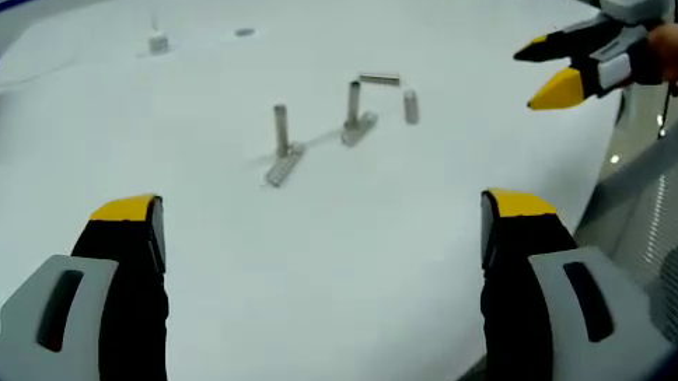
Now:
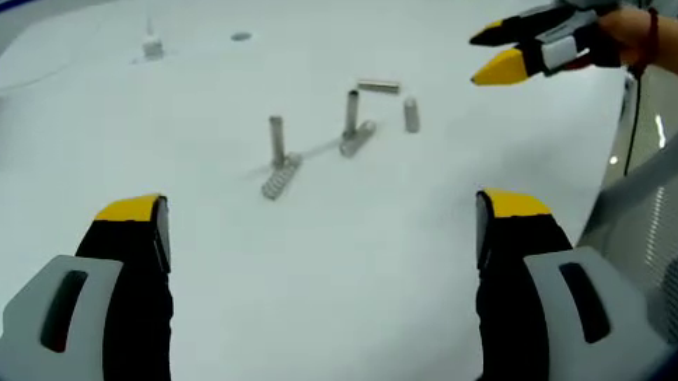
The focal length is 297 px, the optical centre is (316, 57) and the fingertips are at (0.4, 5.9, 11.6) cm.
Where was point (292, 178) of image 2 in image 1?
[295, 166]
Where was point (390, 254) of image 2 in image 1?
[390, 240]
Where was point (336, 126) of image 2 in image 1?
[338, 116]
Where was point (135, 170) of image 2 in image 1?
[137, 162]
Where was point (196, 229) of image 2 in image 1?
[199, 217]
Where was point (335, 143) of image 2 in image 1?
[337, 133]
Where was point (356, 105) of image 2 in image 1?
[357, 96]
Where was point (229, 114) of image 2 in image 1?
[232, 105]
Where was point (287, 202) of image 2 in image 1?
[290, 190]
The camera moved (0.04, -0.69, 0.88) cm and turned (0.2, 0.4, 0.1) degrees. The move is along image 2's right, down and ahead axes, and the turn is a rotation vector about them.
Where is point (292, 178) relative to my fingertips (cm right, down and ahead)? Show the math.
In image 1: (295, 166)
Lens distortion: too large to triangulate
Depth by eye ≈ 26.7 cm
Right of the camera ≈ -2.3 cm
Down from the camera ≈ 11.6 cm
From the fingertips = (right, down, depth) - fingertips = (-2.3, 11.6, 26.7) - (0.4, 5.9, 11.6) = (-2.7, 5.7, 15.1) cm
Between the fingers? no
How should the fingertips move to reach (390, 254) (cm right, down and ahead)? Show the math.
In image 1: (390, 240)
Lens distortion: too large to triangulate
Depth by eye ≈ 19.1 cm
Right of the camera ≈ 5.8 cm
Down from the camera ≈ 15.5 cm
From the fingertips = (right, down, depth) - fingertips = (5.8, 15.5, 19.1) - (0.4, 5.9, 11.6) = (5.4, 9.6, 7.5) cm
Between the fingers? no
